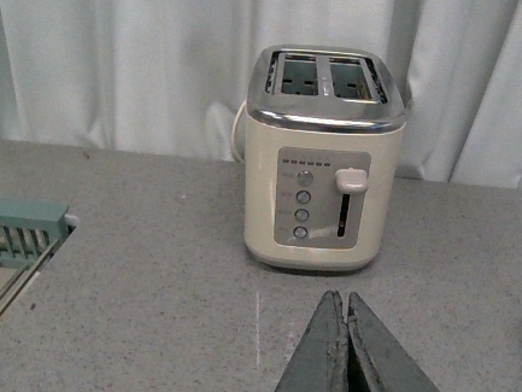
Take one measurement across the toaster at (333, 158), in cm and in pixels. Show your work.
Physical size: about 14.2 cm
Edges: (245, 154), (395, 162)
Apparent size = sqrt((395 - 245)^2 + (162 - 154)^2) = 150 px
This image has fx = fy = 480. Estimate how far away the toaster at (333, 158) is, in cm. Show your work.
Depth = focal length * physical size / apparent size = 480 * 14.2 / 150 = 45.4 cm
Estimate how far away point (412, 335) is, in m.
0.462
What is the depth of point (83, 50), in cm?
67.7
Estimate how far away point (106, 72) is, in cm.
69.9
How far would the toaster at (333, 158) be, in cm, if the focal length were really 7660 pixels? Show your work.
Depth = focal length * physical size / apparent size = 7660 * 14.2 / 150 = 725.1 cm
